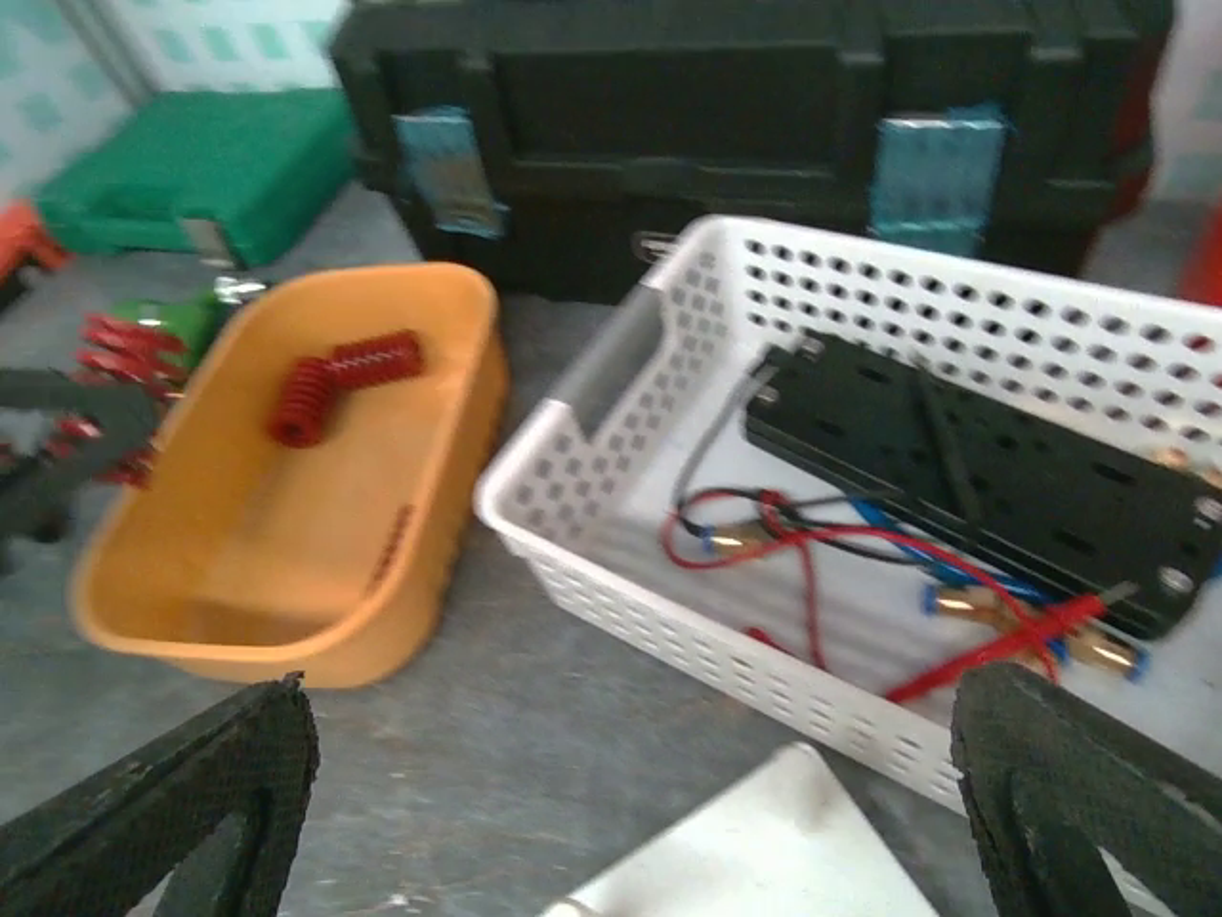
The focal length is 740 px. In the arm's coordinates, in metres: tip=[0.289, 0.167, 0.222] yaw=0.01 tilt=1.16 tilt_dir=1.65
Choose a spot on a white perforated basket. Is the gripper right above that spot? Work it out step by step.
White perforated basket: pixel (1114, 363)
Where the gripper would land: below the image
Error right in the image ≈ 0.189 m
Error up in the image ≈ 0.196 m
Image right, in the arm's axes = (cos(yaw), sin(yaw)) = (cos(0.01), sin(0.01)) = (1.000, 0.010)
Image up, in the arm's axes = (-sin(yaw), cos(yaw)) = (-0.010, 1.000)
Move = error right × image right + error up × image up = 0.189 × (1.000, 0.010) + 0.196 × (-0.010, 1.000) = (0.187, 0.198) m
New position = tip + move = (0.289, 0.167) + (0.187, 0.198) = (0.476, 0.365) m
Length of the move = √(0.187² + 0.198²) = 0.272 m
Lined up (within 0.02 m)? 0.272 ≥ 0.02, so no
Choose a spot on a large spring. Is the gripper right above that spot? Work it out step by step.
Large spring: pixel (308, 392)
Where the gripper would land: below the image
Error right in the image ≈ -0.212 m
Error up in the image ≈ 0.266 m
Image right, in the arm's axes = (cos(yaw), sin(yaw)) = (cos(0.01), sin(0.01)) = (1.000, 0.010)
Image up, in the arm's axes = (-sin(yaw), cos(yaw)) = (-0.010, 1.000)
Move = error right × image right + error up × image up = -0.212 × (1.000, 0.010) + 0.266 × (-0.010, 1.000) = (-0.215, 0.264) m
New position = tip + move = (0.289, 0.167) + (-0.215, 0.264) = (0.074, 0.431) m
Length of the move = √((-0.215)² + 0.264²) = 0.340 m
Lined up (within 0.02 m)? 0.340 ≥ 0.02, so no
